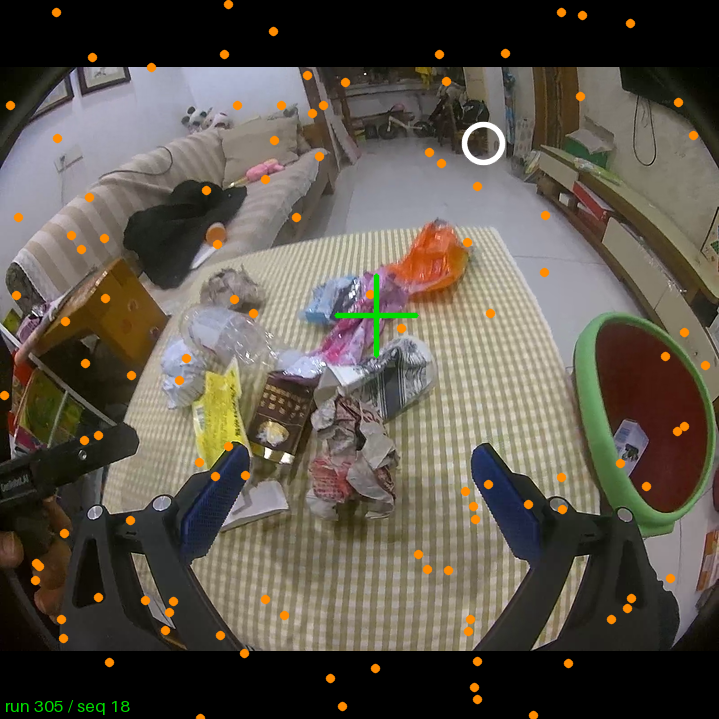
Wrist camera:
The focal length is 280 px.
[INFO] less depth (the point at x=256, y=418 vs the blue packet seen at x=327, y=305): the point at x=256, y=418
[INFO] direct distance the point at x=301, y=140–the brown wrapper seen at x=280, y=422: 187 centimeters
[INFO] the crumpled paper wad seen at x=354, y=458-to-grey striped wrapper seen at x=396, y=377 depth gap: 4 centimeters
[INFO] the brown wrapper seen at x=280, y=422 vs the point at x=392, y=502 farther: the brown wrapper seen at x=280, y=422
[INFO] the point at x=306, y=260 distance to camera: 39 centimeters
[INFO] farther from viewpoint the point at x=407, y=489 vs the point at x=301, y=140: the point at x=301, y=140
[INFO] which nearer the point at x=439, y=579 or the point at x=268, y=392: the point at x=439, y=579
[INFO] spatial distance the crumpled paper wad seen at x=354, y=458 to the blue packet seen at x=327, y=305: 16 centimeters
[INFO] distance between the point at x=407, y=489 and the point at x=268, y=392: 14 centimeters
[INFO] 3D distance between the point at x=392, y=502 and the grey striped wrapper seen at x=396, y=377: 9 centimeters
